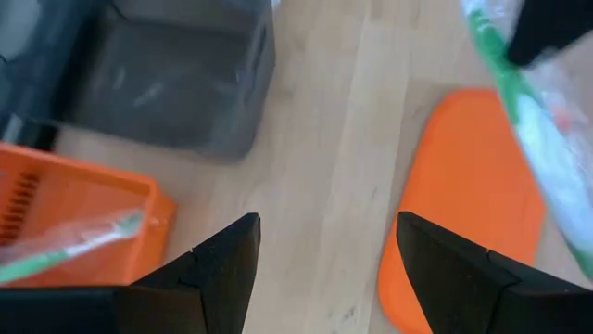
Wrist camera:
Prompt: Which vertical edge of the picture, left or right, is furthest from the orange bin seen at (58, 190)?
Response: right

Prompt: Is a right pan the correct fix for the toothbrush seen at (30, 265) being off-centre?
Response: no

